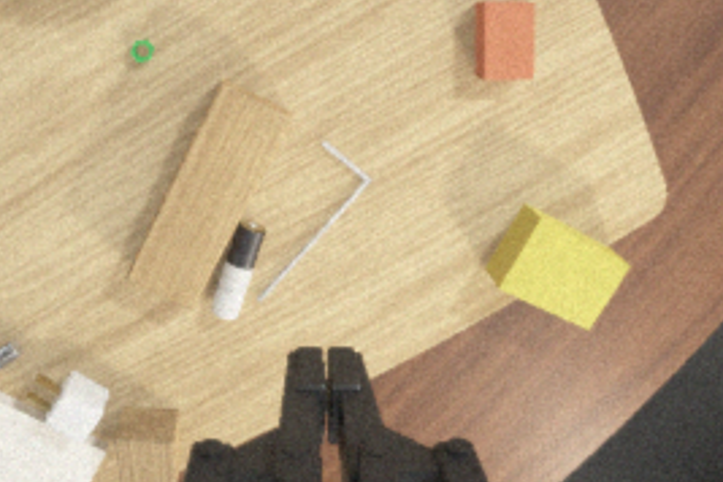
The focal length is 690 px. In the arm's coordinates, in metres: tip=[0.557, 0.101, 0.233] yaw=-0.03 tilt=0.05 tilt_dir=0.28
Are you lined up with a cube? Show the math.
Cube: at (150, 445)
Spot straight below the gripper: (287, 157)
Offset right in the image ≈ -0.073 m
Offset up in the image ≈ -0.148 m
Image right, in the arm's axes = (cos(yaw), sin(yaw)) = (cos(-0.03), sin(-0.03)) = (1.000, -0.030)
Image up, in the arm's axes = (-sin(yaw), cos(yaw)) = (0.030, 1.000)
Move = offset right * image right + offset up * image up = -0.073 * (1.000, -0.030) + (-0.148) * (0.030, 1.000) = (-0.077, -0.146) m
Target = tip + move = (0.557, 0.101) + (-0.077, -0.146) = (0.480, -0.045) m
Length of the move = sqrt((-0.077)^2 + (-0.146)^2) = 0.165 m
Lined up (within 0.02 m)? 0.165 >= 0.02, so no
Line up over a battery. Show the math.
Battery: at (239, 269)
Spot straight below the gripper: (287, 157)
Offset right in the image ≈ -0.023 m
Offset up in the image ≈ -0.053 m
Image right, in the arm's axes = (cos(yaw), sin(yaw)) = (cos(-0.03), sin(-0.03)) = (1.000, -0.030)
Image up, in the arm's axes = (-sin(yaw), cos(yaw)) = (0.030, 1.000)
Move = offset right * image right + offset up * image up = -0.023 * (1.000, -0.030) + (-0.053) * (0.030, 1.000) = (-0.025, -0.052) m
Target = tip + move = (0.557, 0.101) + (-0.025, -0.052) = (0.532, 0.049) m
Length of the move = sqrt((-0.025)^2 + (-0.052)^2) = 0.058 m
Already lined up (within 0.02 m)? 0.058 >= 0.02, so no
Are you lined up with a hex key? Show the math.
Hex key: at (329, 223)
Spot straight below the gripper: (287, 157)
Offset right in the image ≈ 0.021 m
Offset up in the image ≈ -0.032 m
Image right, in the arm's axes = (cos(yaw), sin(yaw)) = (cos(-0.03), sin(-0.03)) = (1.000, -0.030)
Image up, in the arm's axes = (-sin(yaw), cos(yaw)) = (0.030, 1.000)
Move = offset right * image right + offset up * image up = 0.021 * (1.000, -0.030) + (-0.032) * (0.030, 1.000) = (0.020, -0.033) m
Target = tip + move = (0.557, 0.101) + (0.020, -0.033) = (0.577, 0.068) m
Length of the move = sqrt(0.020^2 + (-0.033)^2) = 0.039 m
Lined up (within 0.02 m)? 0.039 >= 0.02, so no
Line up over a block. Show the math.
Block: at (209, 193)
Spot straight below the gripper: (287, 157)
Offset right in the image ≈ -0.037 m
Offset up in the image ≈ -0.012 m
Image right, in the arm's axes = (cos(yaw), sin(yaw)) = (cos(-0.03), sin(-0.03)) = (1.000, -0.030)
Image up, in the arm's axes = (-sin(yaw), cos(yaw)) = (0.030, 1.000)
Move = offset right * image right + offset up * image up = -0.037 * (1.000, -0.030) + (-0.012) * (0.030, 1.000) = (-0.037, -0.011) m
Target = tip + move = (0.557, 0.101) + (-0.037, -0.011) = (0.520, 0.090) m
Length of the move = sqrt((-0.037)^2 + (-0.011)^2) = 0.039 m
Already lined up (within 0.02 m)? 0.039 >= 0.02, so no
